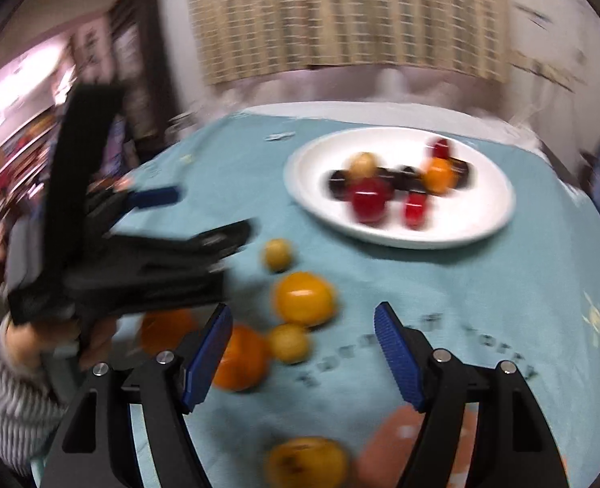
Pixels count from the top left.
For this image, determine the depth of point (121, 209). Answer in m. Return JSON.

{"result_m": 0.148}

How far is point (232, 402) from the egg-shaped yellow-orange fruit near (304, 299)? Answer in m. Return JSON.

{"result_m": 0.083}

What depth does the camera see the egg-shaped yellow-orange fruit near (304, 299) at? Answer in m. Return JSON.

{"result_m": 0.151}

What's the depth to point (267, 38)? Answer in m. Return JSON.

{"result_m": 0.815}

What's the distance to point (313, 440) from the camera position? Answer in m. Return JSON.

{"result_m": 0.094}

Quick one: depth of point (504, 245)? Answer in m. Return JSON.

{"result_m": 0.173}

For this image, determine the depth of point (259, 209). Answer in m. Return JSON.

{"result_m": 0.278}

